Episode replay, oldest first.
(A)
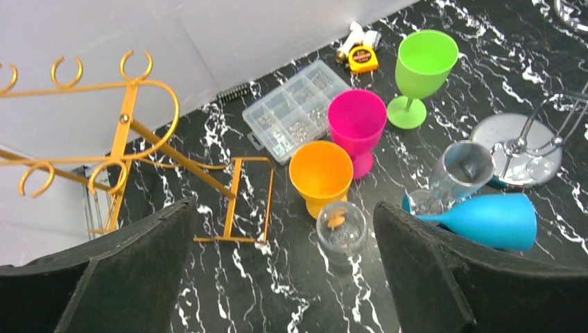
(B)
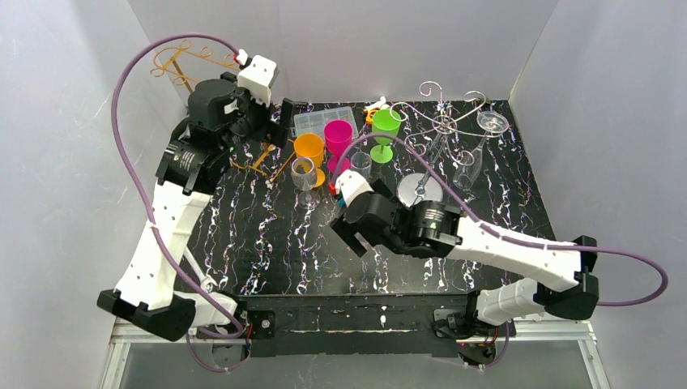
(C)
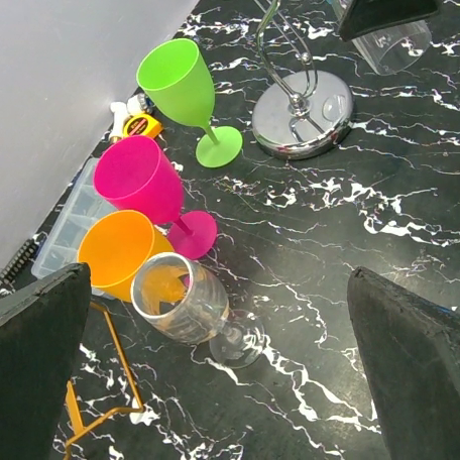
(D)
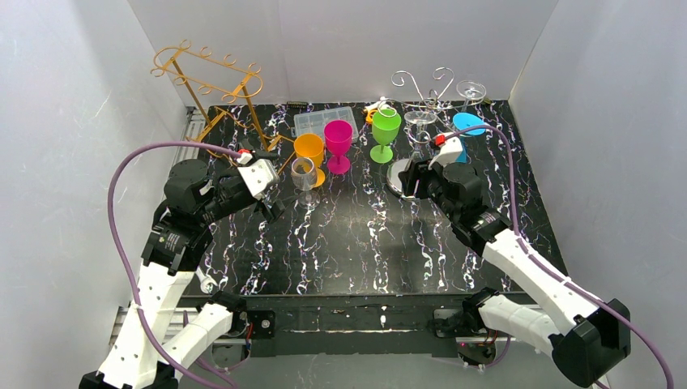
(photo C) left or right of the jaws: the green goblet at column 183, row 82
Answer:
left
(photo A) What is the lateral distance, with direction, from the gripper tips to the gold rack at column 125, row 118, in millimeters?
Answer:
left by 145 mm
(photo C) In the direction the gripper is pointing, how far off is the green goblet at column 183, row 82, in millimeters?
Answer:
about 364 mm
